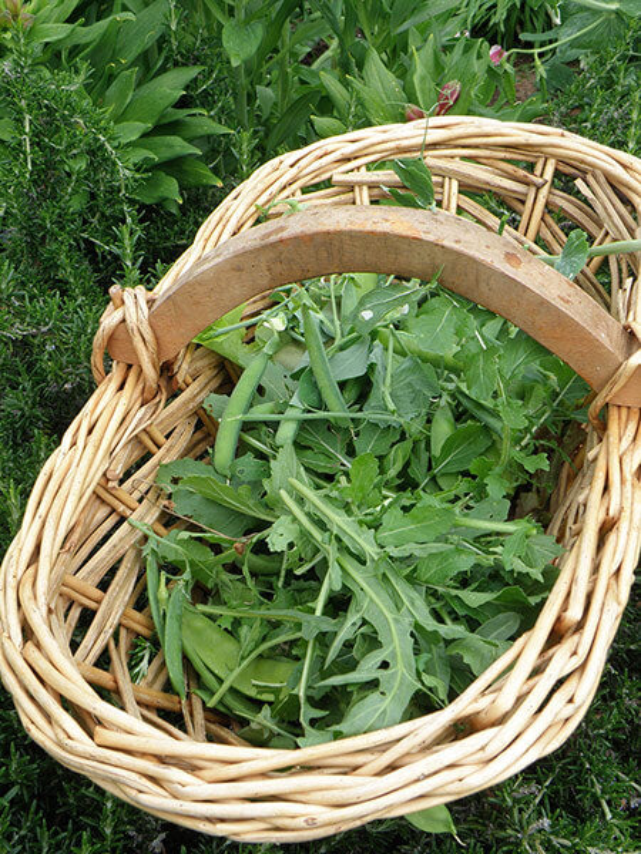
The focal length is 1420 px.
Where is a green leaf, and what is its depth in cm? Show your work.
Position in the image: (228, 496)
Edge pixels: (183, 478), (275, 517)
Size in pixels = sqrt((275 - 183)^2 + (517 - 478)^2) = 100 px
True size: about 5.7 cm
Distance = focal length * true size / size in pixels = 1420 * 5.7 / 100 = 80.9 cm
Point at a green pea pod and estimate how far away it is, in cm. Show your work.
Position in the image: (240, 409)
Edge pixels: (215, 468), (274, 336)
Size in pixels = sqrt((274 - 215)^2 + (468 - 336)^2) = 145 px
True size: about 8.5 cm
Distance = focal length * true size / size in pixels = 1420 * 8.5 / 145 = 83.2 cm
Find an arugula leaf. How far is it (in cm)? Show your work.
Position in the image: (462, 449)
Edge pixels: (435, 473), (486, 430)
Size in pixels = sqrt((486 - 435)^2 + (473 - 430)^2) = 67 px
True size: about 3.8 cm
Distance = focal length * true size / size in pixels = 1420 * 3.8 / 67 = 80.5 cm
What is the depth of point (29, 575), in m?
0.742
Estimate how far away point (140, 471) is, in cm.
84.7
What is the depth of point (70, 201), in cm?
105.0
